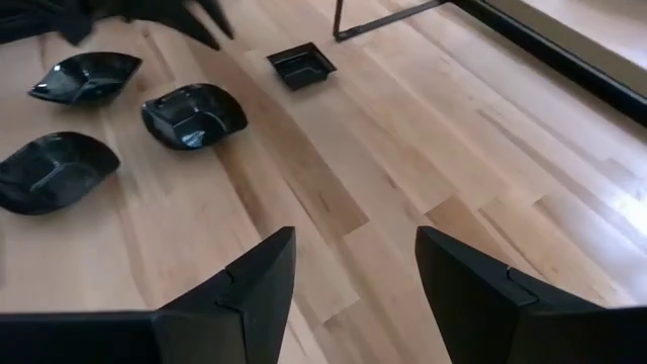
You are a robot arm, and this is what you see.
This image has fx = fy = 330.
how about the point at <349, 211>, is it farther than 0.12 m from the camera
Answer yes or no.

yes

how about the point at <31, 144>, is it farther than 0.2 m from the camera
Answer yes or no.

yes

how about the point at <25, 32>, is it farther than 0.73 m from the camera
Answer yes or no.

no

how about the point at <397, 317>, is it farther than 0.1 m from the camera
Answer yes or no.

yes

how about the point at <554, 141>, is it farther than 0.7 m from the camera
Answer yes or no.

no

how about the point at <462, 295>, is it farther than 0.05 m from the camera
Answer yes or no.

yes

